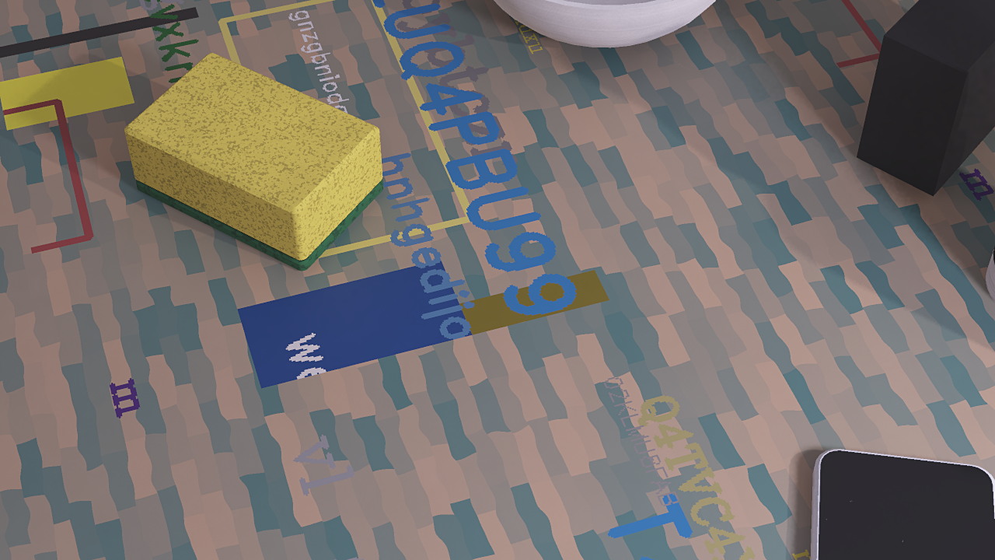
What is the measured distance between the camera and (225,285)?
0.731m

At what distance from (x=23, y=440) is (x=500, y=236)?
220mm

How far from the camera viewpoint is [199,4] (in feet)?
2.808

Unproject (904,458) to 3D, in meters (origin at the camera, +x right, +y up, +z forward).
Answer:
(0.159, -0.070, 0.661)

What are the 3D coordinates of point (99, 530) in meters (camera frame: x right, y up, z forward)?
(-0.152, -0.096, 0.649)

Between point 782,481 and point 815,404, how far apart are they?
42 mm

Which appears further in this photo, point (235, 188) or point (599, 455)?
point (235, 188)

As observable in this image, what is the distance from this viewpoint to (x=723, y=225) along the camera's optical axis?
75.5cm

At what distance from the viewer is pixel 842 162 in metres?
0.782

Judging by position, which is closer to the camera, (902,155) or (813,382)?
(813,382)

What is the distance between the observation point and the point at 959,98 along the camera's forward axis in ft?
2.368

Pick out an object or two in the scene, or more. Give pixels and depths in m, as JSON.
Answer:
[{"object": "sponge", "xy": [256, 159], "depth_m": 0.727}]

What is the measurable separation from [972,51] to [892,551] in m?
0.223

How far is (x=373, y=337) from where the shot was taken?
2.337 feet

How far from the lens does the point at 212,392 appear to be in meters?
0.693

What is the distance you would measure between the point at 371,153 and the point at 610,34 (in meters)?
0.131

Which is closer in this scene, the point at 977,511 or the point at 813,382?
the point at 977,511

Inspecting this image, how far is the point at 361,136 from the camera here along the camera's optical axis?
2.416 feet
